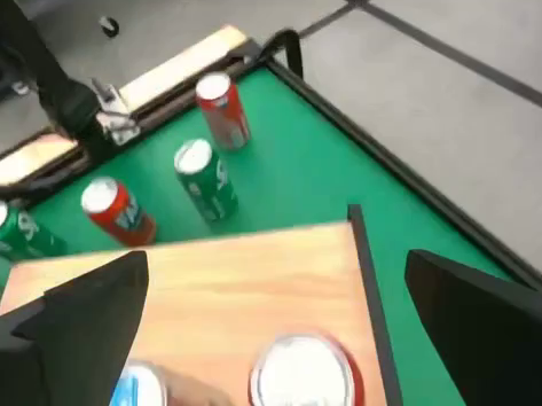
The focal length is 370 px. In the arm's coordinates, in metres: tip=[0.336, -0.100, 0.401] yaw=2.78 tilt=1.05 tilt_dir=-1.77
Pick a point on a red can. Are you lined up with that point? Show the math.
Red can: pixel (301, 372)
Spot straight below the gripper: (321, 366)
Offset right in the picture ≈ -0.011 m
Offset up in the picture ≈ -0.002 m
Picture right, in the arm's axes = (cos(yaw), sin(yaw)) = (cos(2.78), sin(2.78)) = (-0.935, 0.354)
Picture up, in the arm's axes = (-sin(yaw), cos(yaw)) = (-0.354, -0.935)
Move = offset right × picture right + offset up × picture up = -0.011 × (-0.935, 0.354) + (-0.002) × (-0.354, -0.935) = (0.011, -0.002) m
New position = tip + move = (0.336, -0.100) + (0.011, -0.002) = (0.347, -0.102) m
Length of the move = √(0.011² + (-0.002)²) = 0.011 m
Lined up (within 0.02 m)? 0.011 < 0.02, so yes
